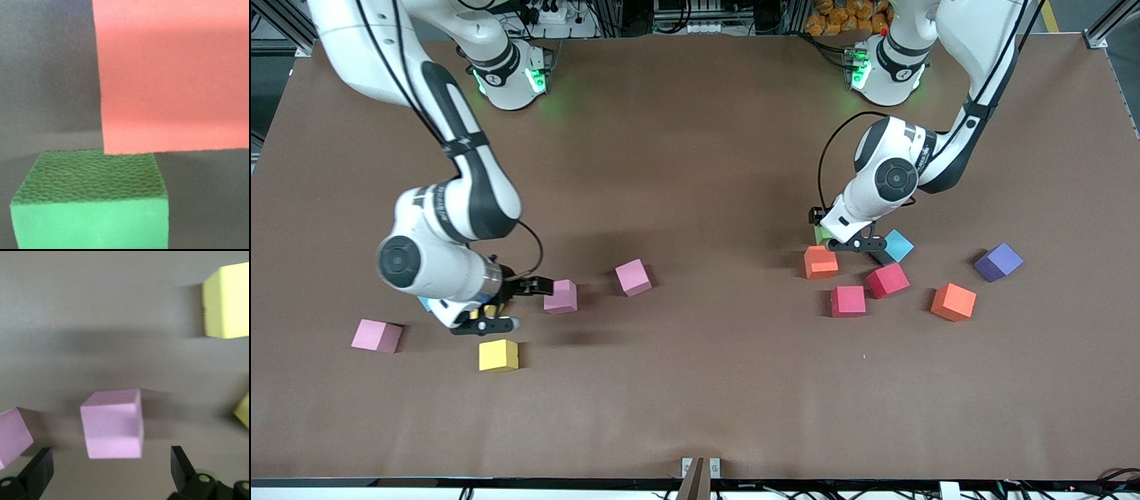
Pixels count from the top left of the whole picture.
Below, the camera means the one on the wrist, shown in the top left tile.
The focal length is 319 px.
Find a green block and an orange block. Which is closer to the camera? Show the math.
Green block: pixel (91, 237), depth: about 12.7 cm
Orange block: pixel (185, 52), depth: about 10.1 cm
Comparison: 10.1 < 12.7
Closer to the camera: orange block
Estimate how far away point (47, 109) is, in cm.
16.7
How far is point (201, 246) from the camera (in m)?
0.198
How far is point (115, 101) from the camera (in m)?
0.106
